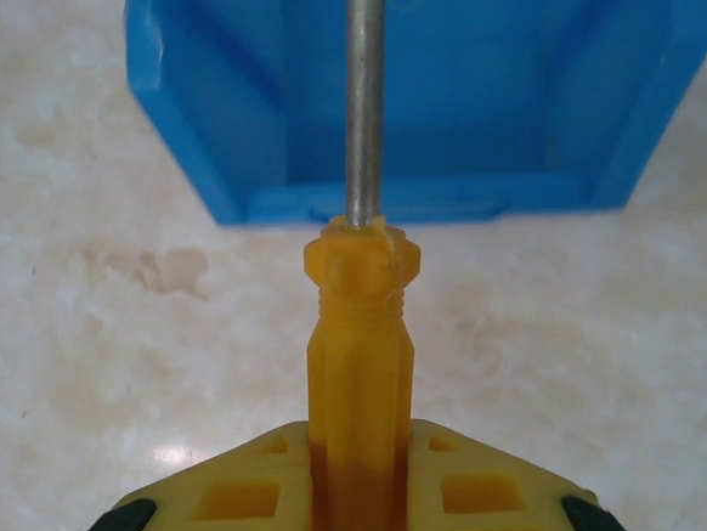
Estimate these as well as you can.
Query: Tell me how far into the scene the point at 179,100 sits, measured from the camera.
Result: approximately 14.2 centimeters
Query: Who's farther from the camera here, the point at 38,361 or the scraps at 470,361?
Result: I don't see the scraps anywhere in the frame.
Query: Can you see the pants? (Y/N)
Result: N
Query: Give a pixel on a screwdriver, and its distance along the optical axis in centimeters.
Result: 360,334, 6.9 centimeters
